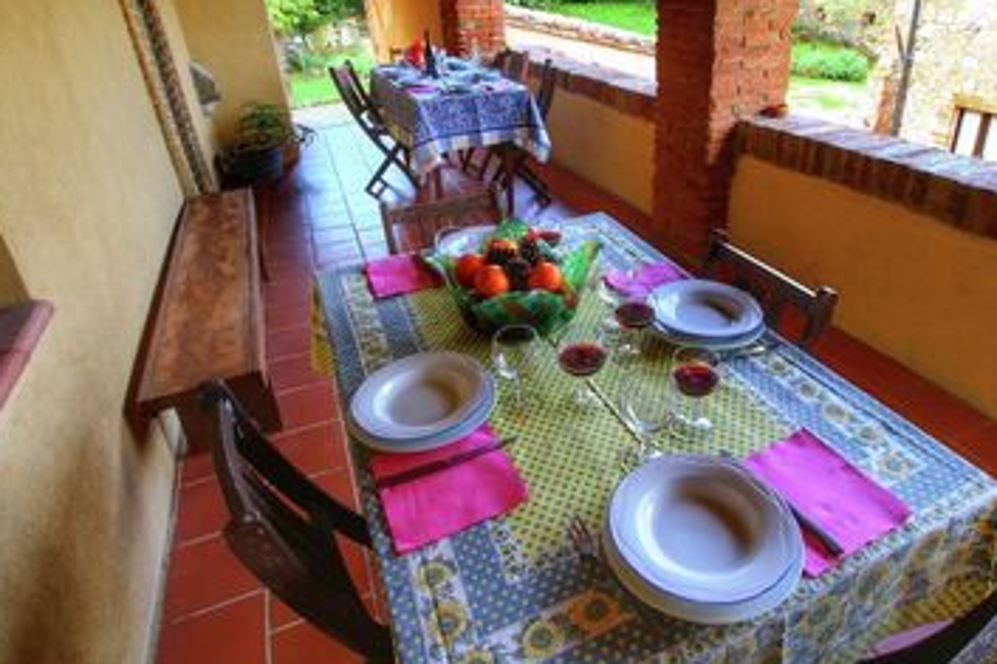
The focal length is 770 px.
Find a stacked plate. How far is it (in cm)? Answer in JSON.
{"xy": [701, 541], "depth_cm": 100.8}
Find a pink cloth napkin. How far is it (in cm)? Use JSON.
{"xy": [828, 495], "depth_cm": 107.1}
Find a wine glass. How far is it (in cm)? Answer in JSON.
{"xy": [696, 385], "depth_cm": 122.8}
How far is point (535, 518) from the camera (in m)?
1.06
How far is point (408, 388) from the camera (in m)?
1.32
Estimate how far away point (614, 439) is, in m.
1.19
